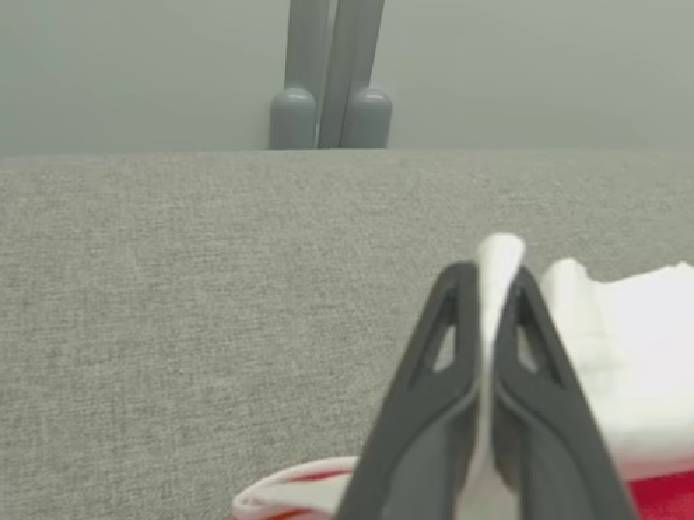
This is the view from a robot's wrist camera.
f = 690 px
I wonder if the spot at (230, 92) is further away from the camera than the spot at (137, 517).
Yep.

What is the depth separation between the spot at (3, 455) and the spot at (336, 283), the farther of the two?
Around 2.4 inches.

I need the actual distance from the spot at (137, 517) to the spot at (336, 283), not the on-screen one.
Around 4.0 inches.

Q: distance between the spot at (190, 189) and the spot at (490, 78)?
Around 17.6 inches.

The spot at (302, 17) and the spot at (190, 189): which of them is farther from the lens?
The spot at (302, 17).

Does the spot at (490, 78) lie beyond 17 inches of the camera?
Yep.

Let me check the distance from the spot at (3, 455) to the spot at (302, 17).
Around 18.4 inches.

